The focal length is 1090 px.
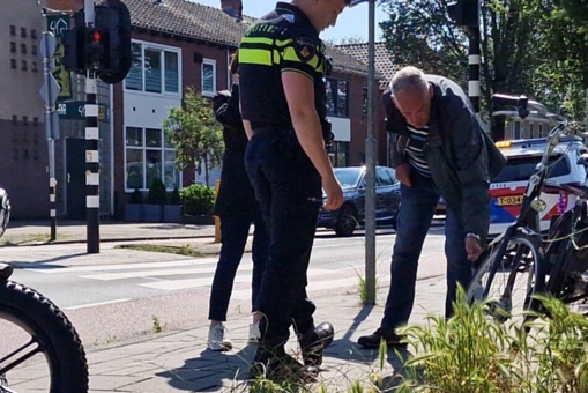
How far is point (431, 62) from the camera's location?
42949mm

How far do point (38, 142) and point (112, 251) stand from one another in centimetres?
1682

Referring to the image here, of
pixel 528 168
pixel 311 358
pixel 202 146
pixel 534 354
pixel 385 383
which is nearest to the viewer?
pixel 534 354

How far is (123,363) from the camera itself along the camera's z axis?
5787mm

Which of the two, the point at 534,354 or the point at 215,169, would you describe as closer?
the point at 534,354

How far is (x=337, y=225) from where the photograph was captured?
23910 millimetres

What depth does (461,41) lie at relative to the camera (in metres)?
42.1

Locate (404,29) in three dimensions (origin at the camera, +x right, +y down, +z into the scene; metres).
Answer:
(4.28, -6.44, 42.47)

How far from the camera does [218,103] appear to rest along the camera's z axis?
6.60 meters

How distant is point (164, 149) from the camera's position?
40346mm

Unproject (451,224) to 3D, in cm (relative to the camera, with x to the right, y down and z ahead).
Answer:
(89, 16, 623)

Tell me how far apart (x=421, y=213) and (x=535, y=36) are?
3559cm

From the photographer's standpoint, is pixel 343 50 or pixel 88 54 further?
pixel 343 50

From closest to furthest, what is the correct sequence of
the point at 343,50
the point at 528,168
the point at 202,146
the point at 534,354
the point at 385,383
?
the point at 534,354 → the point at 385,383 → the point at 528,168 → the point at 202,146 → the point at 343,50

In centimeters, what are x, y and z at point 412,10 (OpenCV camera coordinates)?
(459, -715, 4249)

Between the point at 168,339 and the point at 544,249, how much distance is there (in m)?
2.49

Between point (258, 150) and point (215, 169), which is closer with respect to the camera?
point (258, 150)

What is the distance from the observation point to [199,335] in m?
7.03

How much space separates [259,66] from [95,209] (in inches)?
533

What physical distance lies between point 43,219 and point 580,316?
1221 inches

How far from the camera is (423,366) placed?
3621mm

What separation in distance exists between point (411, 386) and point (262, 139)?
1.74 metres

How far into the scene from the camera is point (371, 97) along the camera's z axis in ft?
28.5
